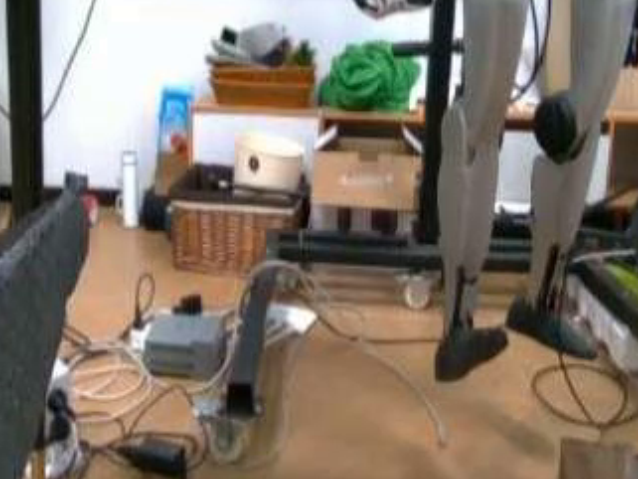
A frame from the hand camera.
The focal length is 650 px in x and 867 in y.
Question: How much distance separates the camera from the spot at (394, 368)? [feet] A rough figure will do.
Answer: 5

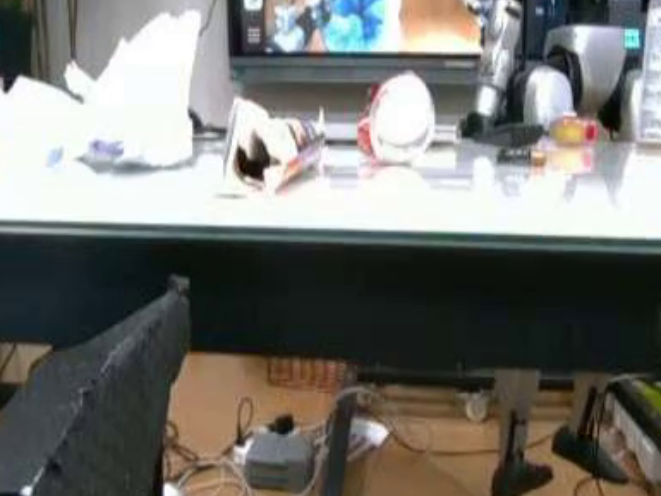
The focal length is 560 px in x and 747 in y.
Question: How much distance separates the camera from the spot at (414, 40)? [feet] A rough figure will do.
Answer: 8

